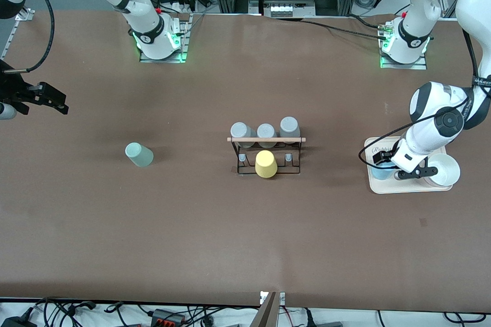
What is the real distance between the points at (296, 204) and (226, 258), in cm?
30.3
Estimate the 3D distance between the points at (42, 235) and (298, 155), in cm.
94.9
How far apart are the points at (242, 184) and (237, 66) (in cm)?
51.6
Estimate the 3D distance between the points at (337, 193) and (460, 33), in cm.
94.1
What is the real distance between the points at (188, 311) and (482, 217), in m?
1.058
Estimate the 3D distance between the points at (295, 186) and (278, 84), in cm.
43.9
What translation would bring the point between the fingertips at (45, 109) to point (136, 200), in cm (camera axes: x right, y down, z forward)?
3.8, 26.1, 36.8
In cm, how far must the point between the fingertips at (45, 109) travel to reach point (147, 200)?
46.0
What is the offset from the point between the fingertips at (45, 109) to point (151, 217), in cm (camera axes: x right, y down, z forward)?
10.4, 31.9, 34.5
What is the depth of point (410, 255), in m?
1.010
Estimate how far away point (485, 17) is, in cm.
61.4
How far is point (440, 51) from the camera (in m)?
1.284
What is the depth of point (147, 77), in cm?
124.6
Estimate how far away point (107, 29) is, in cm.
131.9
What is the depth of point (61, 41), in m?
1.303
